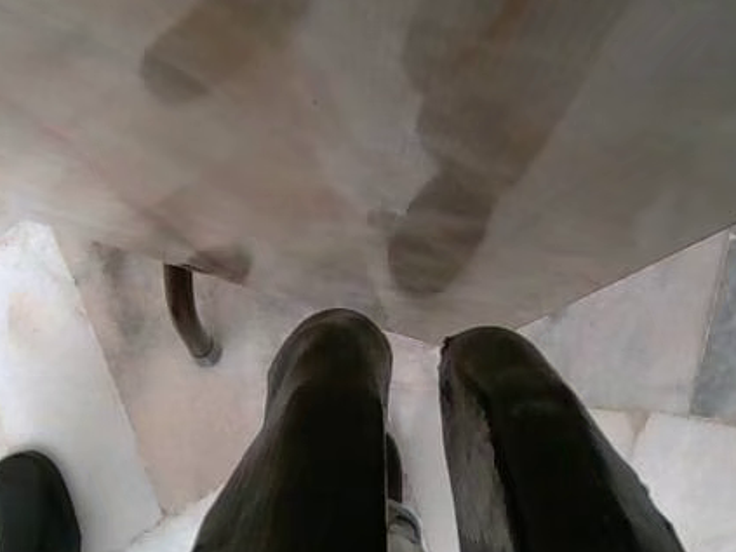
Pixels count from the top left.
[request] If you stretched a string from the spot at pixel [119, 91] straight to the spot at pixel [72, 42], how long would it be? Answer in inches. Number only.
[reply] 0.7
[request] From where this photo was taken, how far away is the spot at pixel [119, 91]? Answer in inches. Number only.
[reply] 4.9
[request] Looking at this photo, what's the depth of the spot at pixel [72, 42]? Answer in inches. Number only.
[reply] 4.2
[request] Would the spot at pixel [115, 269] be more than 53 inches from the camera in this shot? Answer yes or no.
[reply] No.
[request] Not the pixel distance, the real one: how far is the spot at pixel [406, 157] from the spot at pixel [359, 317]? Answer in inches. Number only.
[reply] 1.2
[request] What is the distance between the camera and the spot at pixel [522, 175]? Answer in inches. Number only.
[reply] 4.8
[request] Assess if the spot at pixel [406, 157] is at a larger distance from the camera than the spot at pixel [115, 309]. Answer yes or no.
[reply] No.
